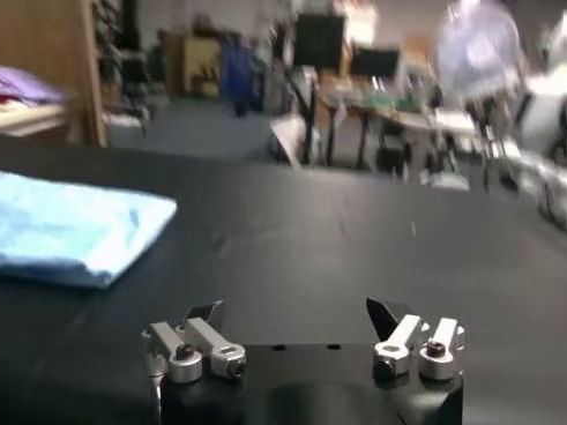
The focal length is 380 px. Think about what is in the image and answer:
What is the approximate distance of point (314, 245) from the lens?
0.475 metres

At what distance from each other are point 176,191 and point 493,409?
483 millimetres

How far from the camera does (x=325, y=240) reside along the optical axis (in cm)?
49.2

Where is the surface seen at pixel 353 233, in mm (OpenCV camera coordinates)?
(95, 29, 520)

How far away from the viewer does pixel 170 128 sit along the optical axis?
446.0cm

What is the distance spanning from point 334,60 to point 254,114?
399.1cm

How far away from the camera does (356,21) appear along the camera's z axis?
589.4 cm

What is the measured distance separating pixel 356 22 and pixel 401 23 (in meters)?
0.910

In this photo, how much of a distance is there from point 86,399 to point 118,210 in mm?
241

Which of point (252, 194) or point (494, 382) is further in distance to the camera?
point (252, 194)

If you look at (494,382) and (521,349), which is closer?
(494,382)

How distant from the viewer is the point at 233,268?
0.405 metres

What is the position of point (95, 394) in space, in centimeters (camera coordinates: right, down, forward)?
(-12.1, 11.7, 24.2)

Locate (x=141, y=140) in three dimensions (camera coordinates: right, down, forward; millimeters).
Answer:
(-1442, -730, 3869)

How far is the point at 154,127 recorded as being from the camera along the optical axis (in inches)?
174.53

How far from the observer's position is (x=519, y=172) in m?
1.518

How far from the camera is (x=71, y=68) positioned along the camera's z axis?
1.466m

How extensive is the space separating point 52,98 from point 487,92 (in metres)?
1.552

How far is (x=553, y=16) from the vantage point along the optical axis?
587.3cm

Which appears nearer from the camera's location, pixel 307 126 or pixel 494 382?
pixel 494 382

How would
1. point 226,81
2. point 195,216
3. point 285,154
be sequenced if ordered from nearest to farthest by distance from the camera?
point 195,216, point 285,154, point 226,81

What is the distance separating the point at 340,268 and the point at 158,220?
0.714 feet

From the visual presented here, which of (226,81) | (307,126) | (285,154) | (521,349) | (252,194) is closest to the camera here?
(521,349)
